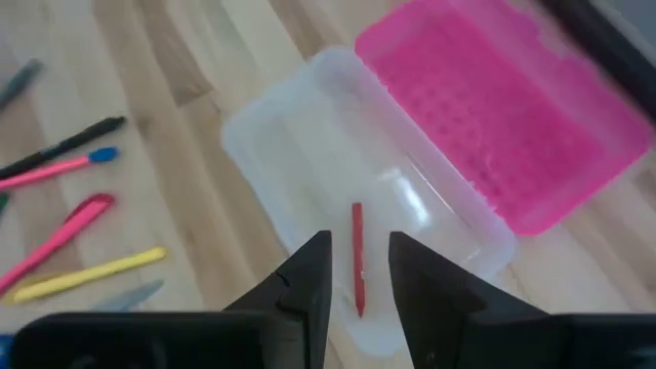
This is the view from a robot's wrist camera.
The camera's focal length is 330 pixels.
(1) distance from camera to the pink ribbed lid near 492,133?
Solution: 28.6 cm
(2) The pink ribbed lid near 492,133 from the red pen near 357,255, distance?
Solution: 15.6 cm
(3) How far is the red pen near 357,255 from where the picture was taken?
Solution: 27.0 cm
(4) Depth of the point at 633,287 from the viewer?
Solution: 25.0 cm
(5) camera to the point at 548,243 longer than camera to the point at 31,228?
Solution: no
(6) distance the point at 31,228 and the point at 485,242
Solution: 39.9 cm
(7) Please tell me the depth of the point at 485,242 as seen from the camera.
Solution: 25.8 cm
